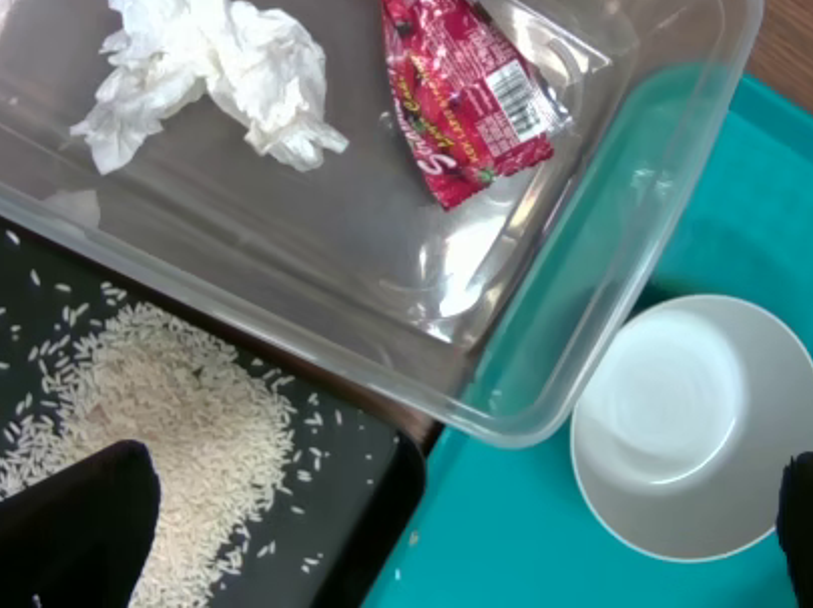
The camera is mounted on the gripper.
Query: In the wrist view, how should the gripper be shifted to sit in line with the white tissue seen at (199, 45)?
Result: 99mm left / 34mm up.
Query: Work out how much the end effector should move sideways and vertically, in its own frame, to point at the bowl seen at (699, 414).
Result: 117mm right / 150mm down.
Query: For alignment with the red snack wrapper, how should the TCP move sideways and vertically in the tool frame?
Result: 3mm right / 3mm up.
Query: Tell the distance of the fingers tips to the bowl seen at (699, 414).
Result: 269mm.
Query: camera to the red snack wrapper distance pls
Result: 283mm.
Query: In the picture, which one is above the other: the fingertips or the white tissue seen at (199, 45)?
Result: The white tissue seen at (199, 45).
